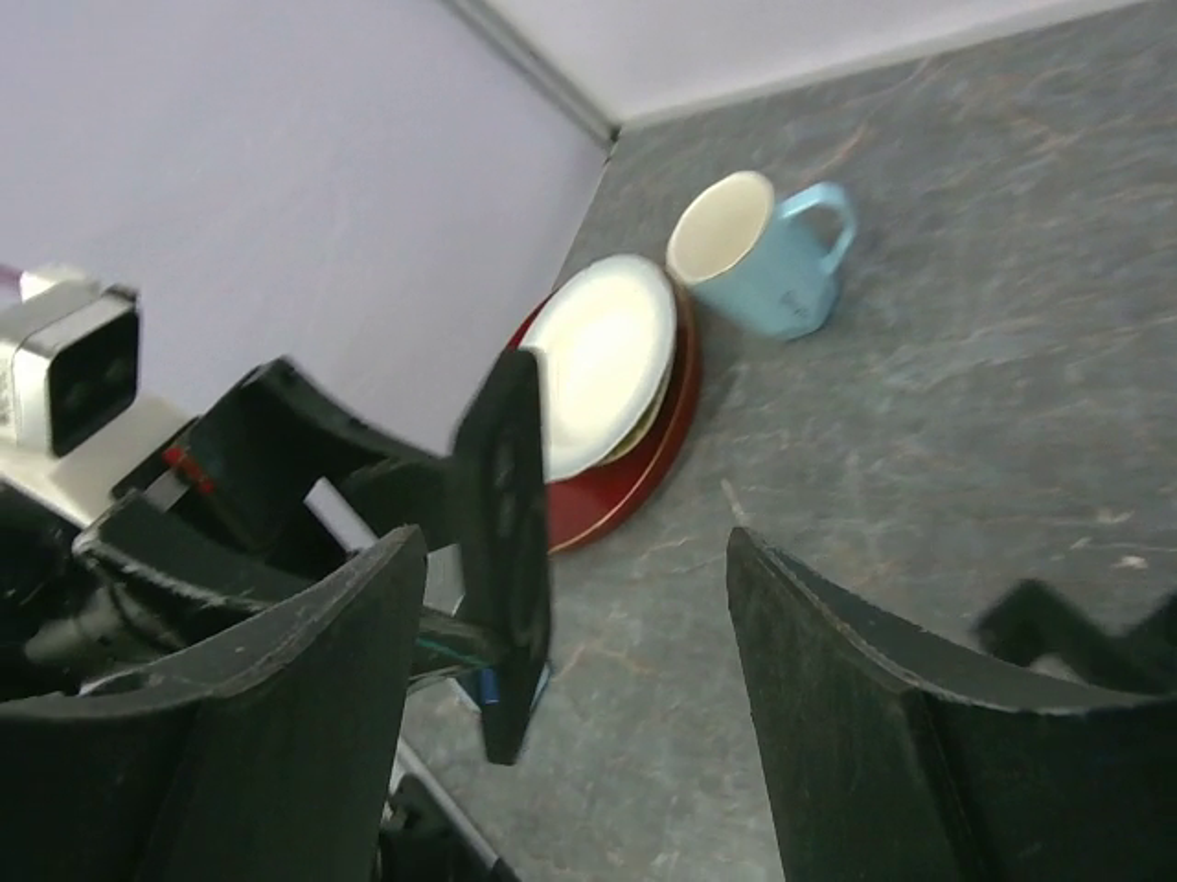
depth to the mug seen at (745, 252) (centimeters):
45.0
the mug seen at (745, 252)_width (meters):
0.113
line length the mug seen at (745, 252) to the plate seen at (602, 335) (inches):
8.3
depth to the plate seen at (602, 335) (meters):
0.642
